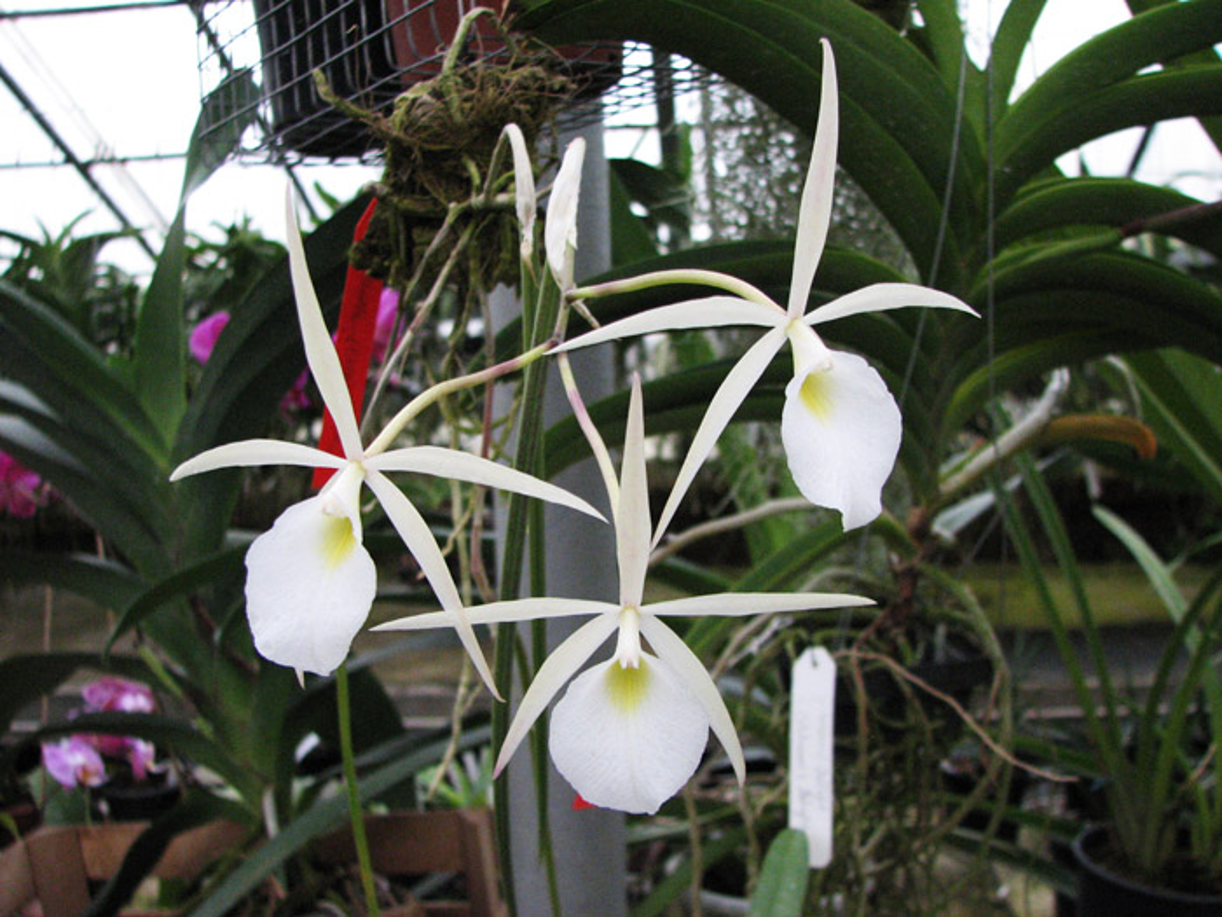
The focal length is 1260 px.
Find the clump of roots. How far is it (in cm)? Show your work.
Pixel: (456, 165)
Endpoints: (397, 287), (515, 42)
Size in pixels = √((515 - 397)² + (287 - 42)²) = 272 px
Actual size ≈ 12.1 cm
Depth = focal length · actual size / size in pixels = 1260 · 12.1 / 272 = 56.1 cm
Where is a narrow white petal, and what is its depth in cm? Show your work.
Pixel: (816, 189)
Endpoints: (798, 315), (826, 39)
Size in pixels = √((826 - 798)² + (315 - 39)²) = 277 px
Actual size ≈ 8.2 cm
Depth = focal length · actual size / size in pixels = 1260 · 8.2 / 277 = 37.3 cm
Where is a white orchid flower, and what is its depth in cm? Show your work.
Pixel: (329, 523)
Endpoints: (290, 194), (346, 655)
Size in pixels = √((346 - 290)² + (655 - 194)²) = 464 px
Actual size ≈ 13.6 cm
Depth = focal length · actual size / size in pixels = 1260 · 13.6 / 464 = 36.9 cm
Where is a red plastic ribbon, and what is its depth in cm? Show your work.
Pixel: (353, 343)
Endpoints: (325, 482), (374, 199)
Size in pixels = √((374 - 325)² + (482 - 199)²) = 287 px
Actual size ≈ 11.6 cm
Depth = focal length · actual size / size in pixels = 1260 · 11.6 / 287 = 50.9 cm
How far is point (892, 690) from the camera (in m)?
0.778
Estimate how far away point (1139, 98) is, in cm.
62.1
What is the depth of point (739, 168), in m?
0.889
